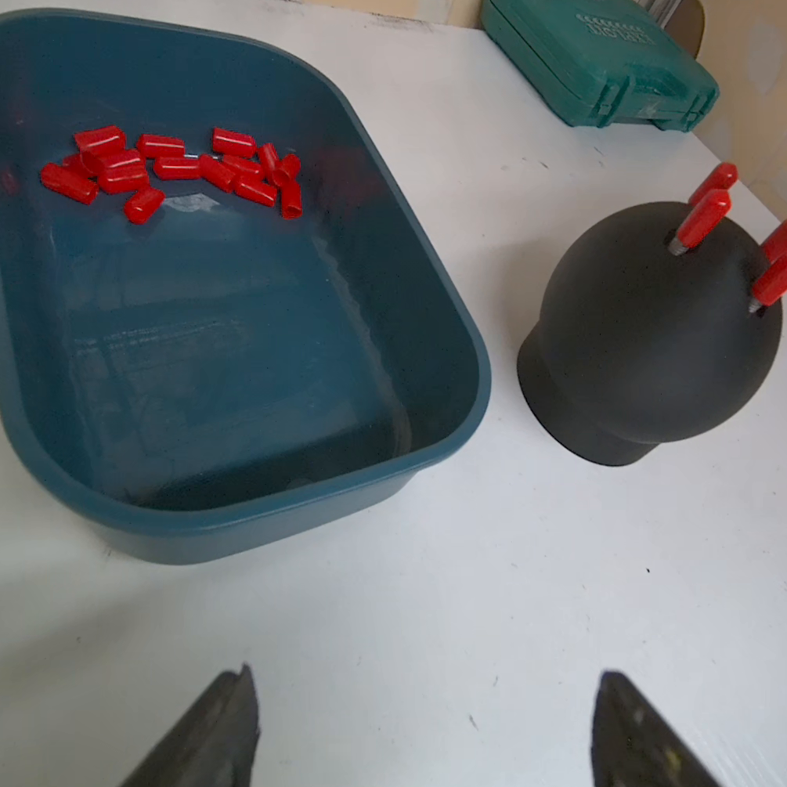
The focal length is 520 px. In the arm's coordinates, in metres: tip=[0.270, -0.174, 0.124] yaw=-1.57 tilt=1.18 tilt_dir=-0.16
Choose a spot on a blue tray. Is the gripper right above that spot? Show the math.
Blue tray: pixel (240, 366)
Where the gripper would land: (305, 770)
Error right in the picture ≈ -0.054 m
Error up in the picture ≈ 0.149 m
Picture right, in the arm's axes = (cos(yaw), sin(yaw)) = (cos(-1.57), sin(-1.57)) = (0.001, -1.000)
Picture up, in the arm's axes = (-sin(yaw), cos(yaw)) = (1.000, 0.001)
Move = error right * picture right + error up * picture up = -0.054 * (0.001, -1.000) + 0.149 * (1.000, 0.001) = (0.149, 0.054) m
Target = tip + move = (0.270, -0.174) + (0.149, 0.054) = (0.419, -0.120) m
Length of the move = sqrt(0.149^2 + 0.054^2) = 0.158 m
Lined up (within 0.02 m)? 0.158 >= 0.02, so no
